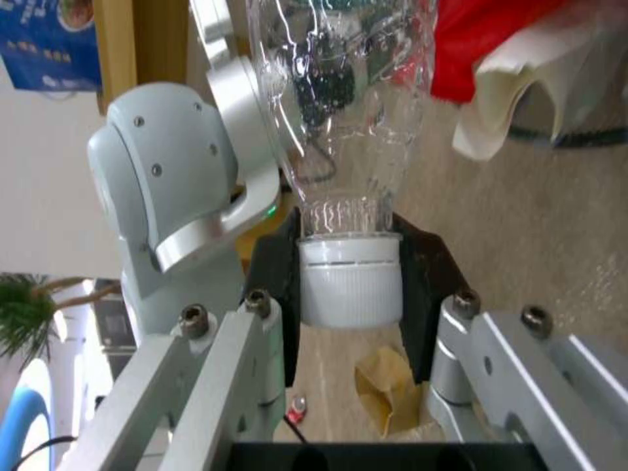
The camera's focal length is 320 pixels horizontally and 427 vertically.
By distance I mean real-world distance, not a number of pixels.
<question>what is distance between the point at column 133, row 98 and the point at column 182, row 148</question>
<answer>4 centimetres.</answer>
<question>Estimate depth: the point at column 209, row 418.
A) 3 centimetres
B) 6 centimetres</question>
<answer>B</answer>
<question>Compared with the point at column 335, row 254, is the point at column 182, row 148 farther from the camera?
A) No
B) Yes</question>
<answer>B</answer>
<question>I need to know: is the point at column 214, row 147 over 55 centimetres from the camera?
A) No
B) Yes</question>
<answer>A</answer>
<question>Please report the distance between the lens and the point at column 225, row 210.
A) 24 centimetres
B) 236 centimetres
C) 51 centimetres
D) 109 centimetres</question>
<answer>A</answer>
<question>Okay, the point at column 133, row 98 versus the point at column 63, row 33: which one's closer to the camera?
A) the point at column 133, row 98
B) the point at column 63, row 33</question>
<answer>A</answer>
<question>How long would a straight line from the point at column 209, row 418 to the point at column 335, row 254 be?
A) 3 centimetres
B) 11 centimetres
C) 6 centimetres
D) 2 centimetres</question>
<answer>C</answer>
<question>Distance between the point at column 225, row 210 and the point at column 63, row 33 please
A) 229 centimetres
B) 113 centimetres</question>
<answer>B</answer>
